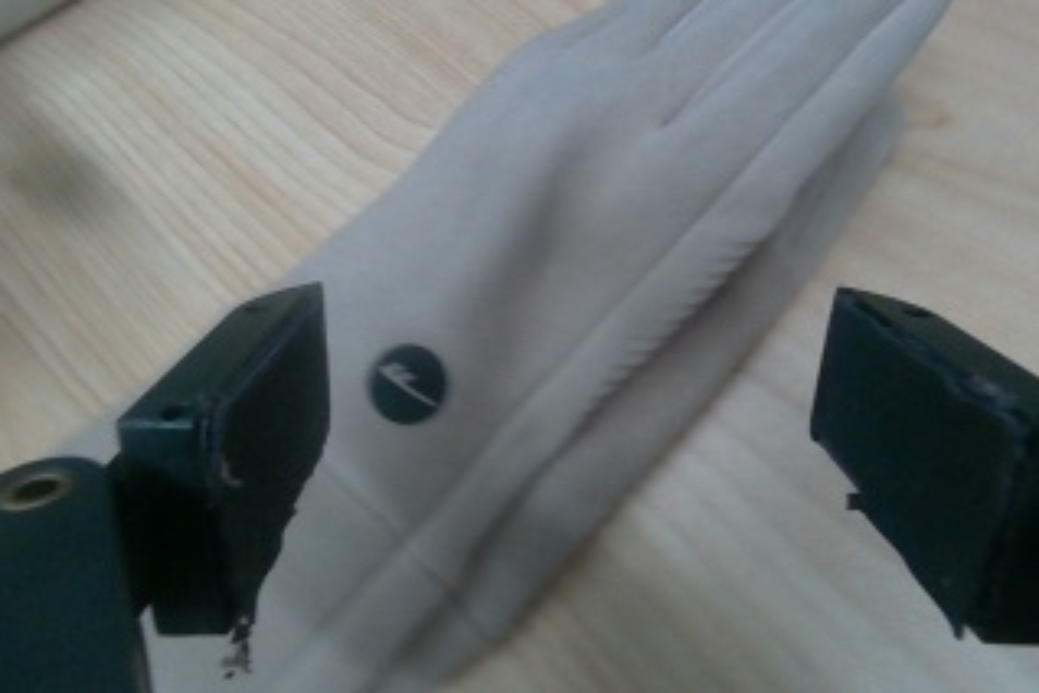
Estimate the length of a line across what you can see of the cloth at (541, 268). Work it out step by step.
Real span ≈ 8.6 cm
Edges: (418, 159), (699, 408)
Apparent span = √((699 − 418)² + (408 − 159)²) = 375 px
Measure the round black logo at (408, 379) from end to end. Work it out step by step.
Real span ≈ 1.5 cm
Edges: (408, 344), (408, 423)
Apparent span = 423 − 344 = 79 px
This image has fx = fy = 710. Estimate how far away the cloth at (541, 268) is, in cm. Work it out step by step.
Distance = focal length × real span / apparent span = 710 × 8.6 / 375 = 16.3 cm
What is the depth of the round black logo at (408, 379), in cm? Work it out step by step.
Distance = focal length × real span / apparent span = 710 × 1.5 / 79 = 13.5 cm
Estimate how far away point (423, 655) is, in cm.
13.4
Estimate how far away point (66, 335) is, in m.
0.190
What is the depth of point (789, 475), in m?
0.147
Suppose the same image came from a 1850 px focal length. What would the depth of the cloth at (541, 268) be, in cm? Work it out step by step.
Distance = focal length × real span / apparent span = 1850 × 8.6 / 375 = 42.4 cm
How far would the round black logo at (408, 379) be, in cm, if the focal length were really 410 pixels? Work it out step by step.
Distance = focal length × real span / apparent span = 410 × 1.5 / 79 = 7.8 cm
